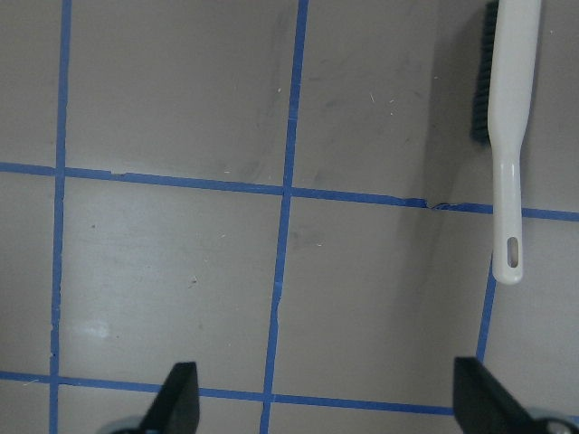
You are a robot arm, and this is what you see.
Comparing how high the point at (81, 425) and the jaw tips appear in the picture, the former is lower.
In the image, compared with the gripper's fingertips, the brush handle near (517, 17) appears higher.
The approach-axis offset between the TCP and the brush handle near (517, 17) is 25.0 centimeters.
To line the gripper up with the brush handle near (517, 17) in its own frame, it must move 21.8 centimeters up.
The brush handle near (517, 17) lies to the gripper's right.
